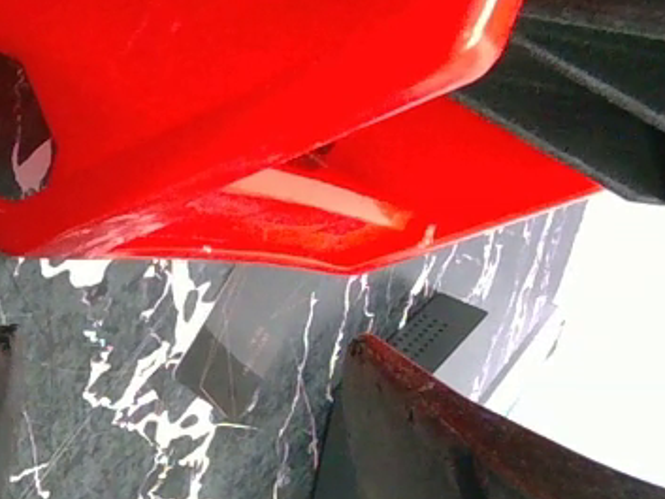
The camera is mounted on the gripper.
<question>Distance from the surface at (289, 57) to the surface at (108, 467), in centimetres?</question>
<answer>14.8</answer>
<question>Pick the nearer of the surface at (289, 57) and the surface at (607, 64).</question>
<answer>surface at (289, 57)</answer>
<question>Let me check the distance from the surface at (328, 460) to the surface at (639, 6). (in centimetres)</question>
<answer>27.2</answer>
